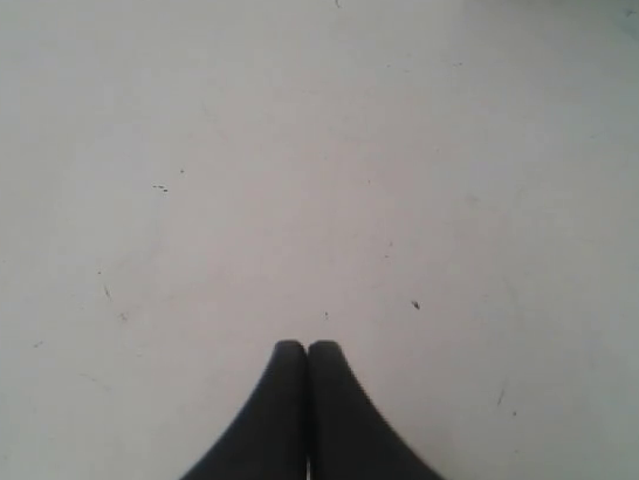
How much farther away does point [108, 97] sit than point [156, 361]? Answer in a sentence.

The additional distance from the camera to point [108, 97], beyond point [156, 361], is 10 centimetres.

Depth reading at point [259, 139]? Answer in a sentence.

The distance between the lens and point [259, 139] is 34 centimetres.

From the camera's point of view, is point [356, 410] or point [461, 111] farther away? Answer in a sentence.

Comparing how far point [461, 111] and point [356, 410] are from the camera, the farther is point [461, 111].

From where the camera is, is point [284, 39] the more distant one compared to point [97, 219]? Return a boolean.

True

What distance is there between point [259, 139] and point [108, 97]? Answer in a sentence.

The segment joining point [259, 139] and point [108, 97] has a length of 10 centimetres.

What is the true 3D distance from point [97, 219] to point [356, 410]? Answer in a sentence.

As the crow flies, point [97, 219] to point [356, 410] is 25 centimetres.

